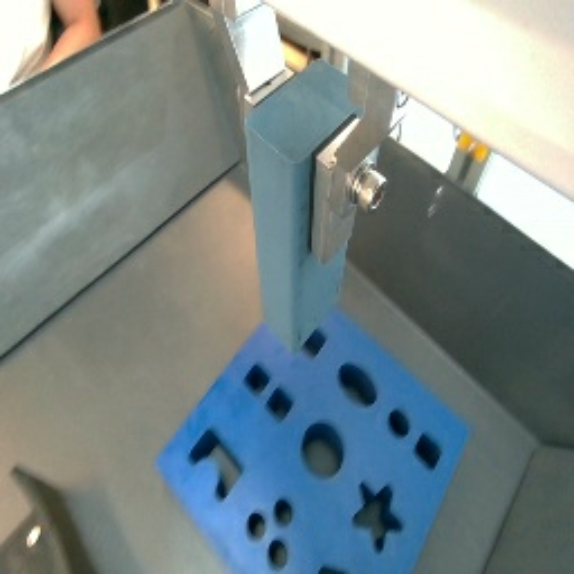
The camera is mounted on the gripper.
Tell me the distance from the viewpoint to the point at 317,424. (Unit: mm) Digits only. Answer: 365
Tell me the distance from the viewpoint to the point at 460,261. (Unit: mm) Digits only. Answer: 389
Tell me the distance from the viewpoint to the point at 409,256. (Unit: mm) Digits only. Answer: 436
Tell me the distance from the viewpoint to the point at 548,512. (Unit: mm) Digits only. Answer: 338
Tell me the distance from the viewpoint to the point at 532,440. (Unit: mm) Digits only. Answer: 397
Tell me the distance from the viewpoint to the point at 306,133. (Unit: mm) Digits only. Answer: 114
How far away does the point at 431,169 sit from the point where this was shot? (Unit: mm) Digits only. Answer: 378
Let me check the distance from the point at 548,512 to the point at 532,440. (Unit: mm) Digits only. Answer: 73
